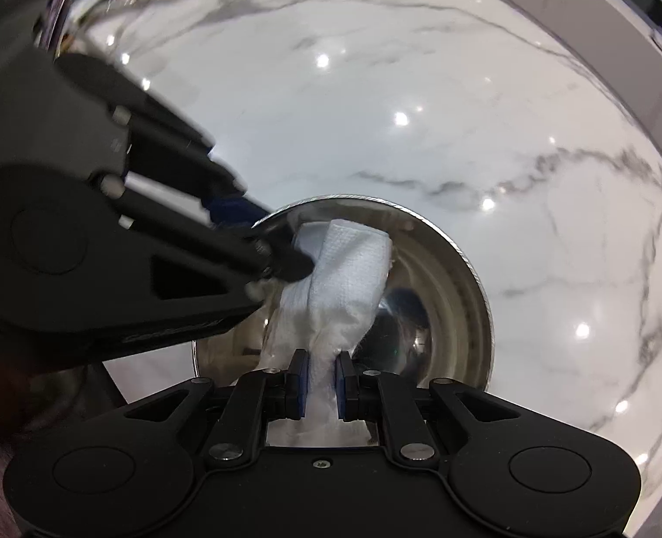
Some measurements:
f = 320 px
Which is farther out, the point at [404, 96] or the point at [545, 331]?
Probably the point at [404, 96].
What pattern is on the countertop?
Grey marble-like veins
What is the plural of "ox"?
The plural of "ox" is "oxen".
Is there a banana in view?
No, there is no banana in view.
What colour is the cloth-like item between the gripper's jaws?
It is white.
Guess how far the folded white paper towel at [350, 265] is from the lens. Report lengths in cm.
14.3 cm, roughly.
